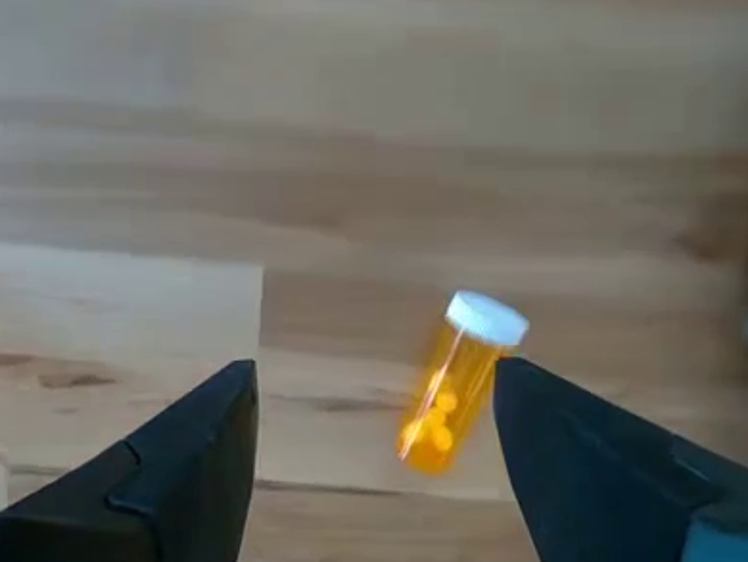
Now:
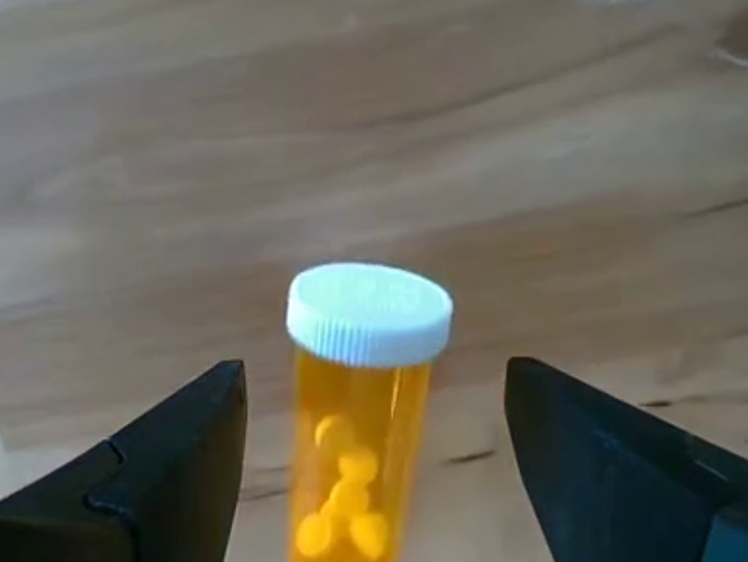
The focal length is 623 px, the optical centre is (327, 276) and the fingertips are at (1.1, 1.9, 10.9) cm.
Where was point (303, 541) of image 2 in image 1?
[405, 435]
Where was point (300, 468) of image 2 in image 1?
[416, 397]
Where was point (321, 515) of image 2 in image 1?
[418, 424]
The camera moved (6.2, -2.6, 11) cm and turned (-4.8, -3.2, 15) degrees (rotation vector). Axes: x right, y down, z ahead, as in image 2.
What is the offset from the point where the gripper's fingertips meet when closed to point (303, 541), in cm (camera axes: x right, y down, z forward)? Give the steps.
In image 1: (405, 435)
Lens distortion: small
Corrected for the turn = (405, 435) rotated by (4.8, 3.2, -15) degrees = (470, 353)
Disparity in y = 353 - 541 = -188 px
Pixels from centre = 353 - 276 = 77 px
Depth = (focal length × move down - pixels from centre × move ahead) / disparity = (623 × (-2.6) - 77 × 11) / (-188) = (-1619.8 - 847) / (-188) = -2466.8 / (-188) = 13.1 cm
Right of the camera = (x - centre x) × depth / focal length = (303 - 327) × 13.1 / 623 = -0.5 cm
Down from the camera = (y - centre y) × depth / focal length = (541 - 276) × 13.1 / 623 = 5.6 cm
Offset = (right, down, depth) - fingertips = (-0.5, 5.6, 13.1) - (1.1, 1.9, 10.9) = (-1.6, 3.7, 2.2) cm
Between the fingers? no
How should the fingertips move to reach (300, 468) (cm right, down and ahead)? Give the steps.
In image 1: (416, 397)
Lens distortion: small
Corrected for the turn = (416, 397) rotated by (4.8, 3.2, -15) degrees = (472, 314)
Disparity in x = 472 - 300 = 172 px
Pixels from centre = 472 - 327 = 145 px
Depth = (focal length × move right - pixels from centre × move ahead) / disparity = (623 × 6.2 - 145 × 11) / 172 = (3862.6 - 1595) / 172 = 2267.6 / 172 = 13.2 cm
Right of the camera = (x - centre x) × depth / focal length = (300 - 327) × 13.2 / 623 = -0.6 cm
Down from the camera = (y - centre y) × depth / focal length = (468 - 276) × 13.2 / 623 = 4.1 cm
Offset = (right, down, depth) - fingertips = (-0.6, 4.1, 13.2) - (1.1, 1.9, 10.9) = (-1.7, 2.2, 2.3) cm
Between the fingers? no
